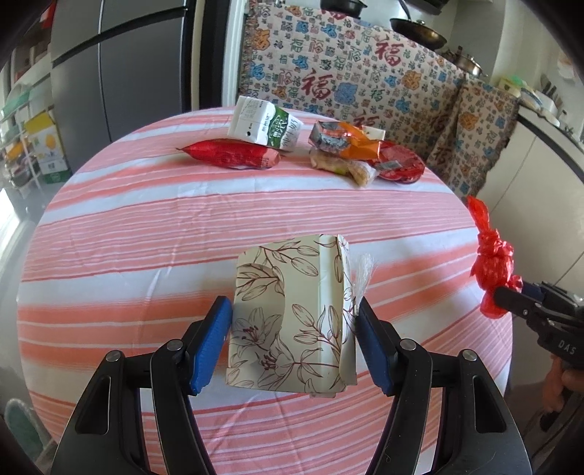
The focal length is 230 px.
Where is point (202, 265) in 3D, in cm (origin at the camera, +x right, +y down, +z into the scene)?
(-6.4, 1.9, 15.0)

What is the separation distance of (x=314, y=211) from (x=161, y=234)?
5.50 inches

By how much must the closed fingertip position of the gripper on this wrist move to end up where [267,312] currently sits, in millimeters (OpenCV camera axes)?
(-11, -1, -32)

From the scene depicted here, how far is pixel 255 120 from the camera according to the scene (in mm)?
184

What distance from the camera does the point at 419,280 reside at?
17.6cm

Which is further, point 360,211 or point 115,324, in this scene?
point 360,211

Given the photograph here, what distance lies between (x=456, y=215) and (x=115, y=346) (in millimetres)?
415

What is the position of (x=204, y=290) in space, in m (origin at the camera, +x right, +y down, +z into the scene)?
(-0.058, 0.034, 0.139)

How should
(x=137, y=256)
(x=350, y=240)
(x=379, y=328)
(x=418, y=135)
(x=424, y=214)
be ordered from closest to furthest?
(x=379, y=328), (x=137, y=256), (x=350, y=240), (x=424, y=214), (x=418, y=135)

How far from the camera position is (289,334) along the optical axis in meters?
0.088

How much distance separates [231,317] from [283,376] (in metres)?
0.039

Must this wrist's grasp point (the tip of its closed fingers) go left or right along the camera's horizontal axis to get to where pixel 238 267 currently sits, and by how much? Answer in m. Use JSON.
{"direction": "left", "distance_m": 0.028}

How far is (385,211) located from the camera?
23.2 cm

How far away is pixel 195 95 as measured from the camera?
0.613m

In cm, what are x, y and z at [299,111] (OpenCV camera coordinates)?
(1.9, -27.6, 42.7)

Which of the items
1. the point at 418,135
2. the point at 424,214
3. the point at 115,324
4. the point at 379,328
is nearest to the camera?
the point at 379,328

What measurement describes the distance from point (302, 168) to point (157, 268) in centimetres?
19.1

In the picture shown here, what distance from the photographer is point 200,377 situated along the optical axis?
6.1 centimetres

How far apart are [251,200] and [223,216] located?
33 millimetres

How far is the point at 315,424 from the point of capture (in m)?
0.092

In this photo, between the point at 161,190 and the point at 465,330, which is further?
the point at 161,190

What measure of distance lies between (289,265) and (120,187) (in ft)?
0.719

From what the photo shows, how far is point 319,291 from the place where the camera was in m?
0.093

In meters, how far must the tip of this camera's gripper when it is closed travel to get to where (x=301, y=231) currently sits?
0.071

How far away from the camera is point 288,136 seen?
25.0 centimetres

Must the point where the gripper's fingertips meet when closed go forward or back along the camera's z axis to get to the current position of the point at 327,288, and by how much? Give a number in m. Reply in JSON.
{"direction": "back", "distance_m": 0.037}

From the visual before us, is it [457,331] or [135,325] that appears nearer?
[135,325]
